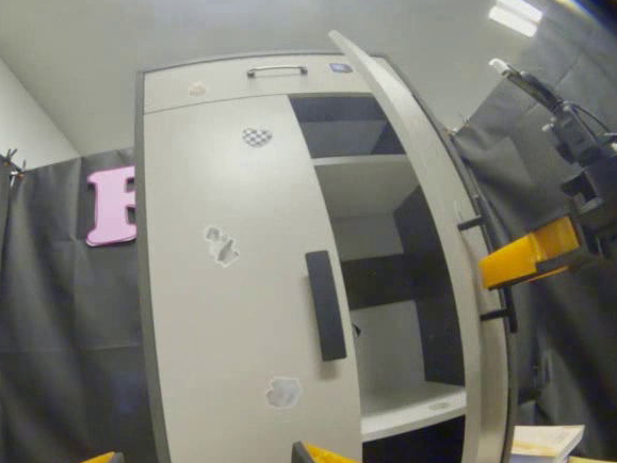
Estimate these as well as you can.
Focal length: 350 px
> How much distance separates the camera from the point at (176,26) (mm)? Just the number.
1679
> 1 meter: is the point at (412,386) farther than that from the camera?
No.
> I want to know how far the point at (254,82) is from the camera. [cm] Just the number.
60.2
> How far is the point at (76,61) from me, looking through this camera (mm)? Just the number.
1616
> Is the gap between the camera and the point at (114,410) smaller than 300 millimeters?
No.
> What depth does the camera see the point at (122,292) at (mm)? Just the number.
932
